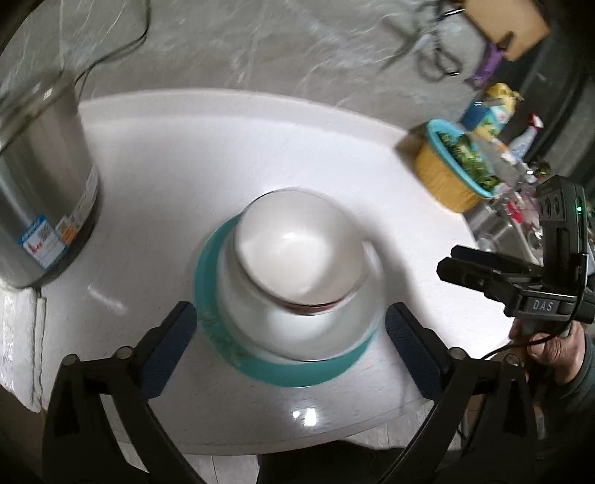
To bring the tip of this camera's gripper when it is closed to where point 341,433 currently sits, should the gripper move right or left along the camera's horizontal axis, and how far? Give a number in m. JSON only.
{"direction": "right", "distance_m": 0.062}

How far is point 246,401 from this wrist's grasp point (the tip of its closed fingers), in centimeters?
17.0

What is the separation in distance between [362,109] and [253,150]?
0.335 m

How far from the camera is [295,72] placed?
1.410ft

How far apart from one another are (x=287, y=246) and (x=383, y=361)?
20.9cm

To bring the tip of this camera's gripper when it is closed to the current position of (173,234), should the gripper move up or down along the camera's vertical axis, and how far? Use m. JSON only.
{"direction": "up", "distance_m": 0.043}

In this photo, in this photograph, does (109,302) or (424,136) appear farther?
(424,136)

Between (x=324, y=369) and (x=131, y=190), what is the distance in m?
0.387

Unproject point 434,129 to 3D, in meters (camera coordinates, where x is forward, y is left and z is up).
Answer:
(0.490, -0.393, 0.304)

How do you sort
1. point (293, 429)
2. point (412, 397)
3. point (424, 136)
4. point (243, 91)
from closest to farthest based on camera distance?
point (293, 429)
point (412, 397)
point (243, 91)
point (424, 136)

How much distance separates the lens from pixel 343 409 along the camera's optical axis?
0.729ft

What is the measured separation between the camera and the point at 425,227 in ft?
1.476

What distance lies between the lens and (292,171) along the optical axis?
1.385 ft

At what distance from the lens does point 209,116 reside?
1.550 feet

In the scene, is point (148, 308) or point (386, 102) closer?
point (148, 308)

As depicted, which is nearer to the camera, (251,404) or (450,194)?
(251,404)

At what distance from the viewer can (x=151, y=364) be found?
6.6 centimetres

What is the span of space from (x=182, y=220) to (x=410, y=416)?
1.451ft

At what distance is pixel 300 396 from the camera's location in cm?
22.3

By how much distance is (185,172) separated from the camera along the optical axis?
359mm

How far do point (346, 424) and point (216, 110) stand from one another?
0.652 metres

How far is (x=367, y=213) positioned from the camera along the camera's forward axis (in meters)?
0.415

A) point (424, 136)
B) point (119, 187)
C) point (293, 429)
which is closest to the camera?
point (293, 429)

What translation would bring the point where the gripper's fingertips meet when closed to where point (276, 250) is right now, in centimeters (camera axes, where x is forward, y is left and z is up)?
(10.5, 1.5, 2.4)

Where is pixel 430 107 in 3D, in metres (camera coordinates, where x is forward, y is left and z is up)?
(0.514, -0.421, 0.399)

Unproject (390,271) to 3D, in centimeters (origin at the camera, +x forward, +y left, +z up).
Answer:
(35.5, -16.4, -5.2)

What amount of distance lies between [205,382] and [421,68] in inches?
30.64
